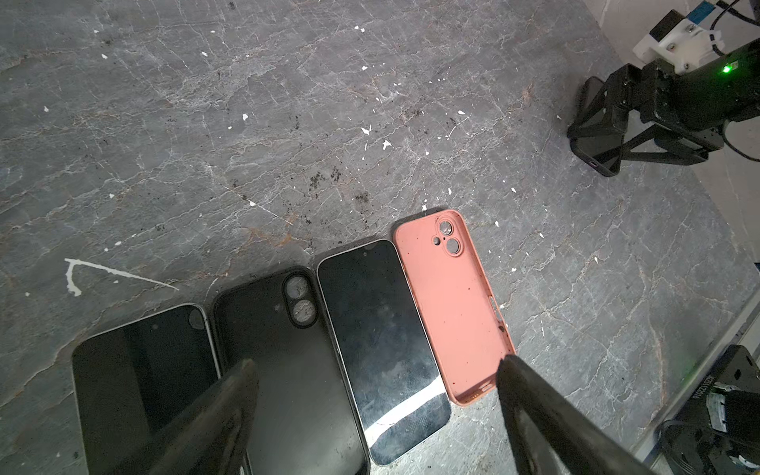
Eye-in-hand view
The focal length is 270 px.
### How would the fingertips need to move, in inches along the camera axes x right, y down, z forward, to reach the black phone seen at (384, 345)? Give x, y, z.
(0.2, 1.6, 4.8)

